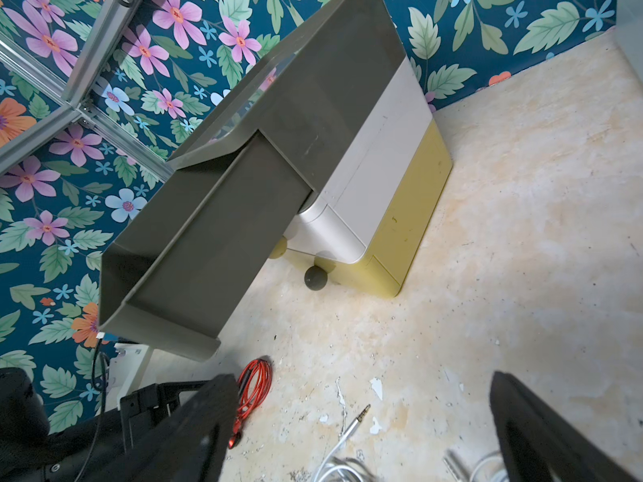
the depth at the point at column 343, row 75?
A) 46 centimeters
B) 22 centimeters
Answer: B
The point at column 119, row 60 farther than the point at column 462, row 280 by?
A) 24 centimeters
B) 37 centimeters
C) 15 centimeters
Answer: B
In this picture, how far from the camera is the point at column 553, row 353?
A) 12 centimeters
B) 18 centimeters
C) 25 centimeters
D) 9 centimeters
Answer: B
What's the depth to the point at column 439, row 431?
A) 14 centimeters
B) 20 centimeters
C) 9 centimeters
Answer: B
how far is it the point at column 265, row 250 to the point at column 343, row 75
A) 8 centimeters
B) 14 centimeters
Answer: B
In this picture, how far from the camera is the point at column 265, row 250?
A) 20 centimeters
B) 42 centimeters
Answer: A
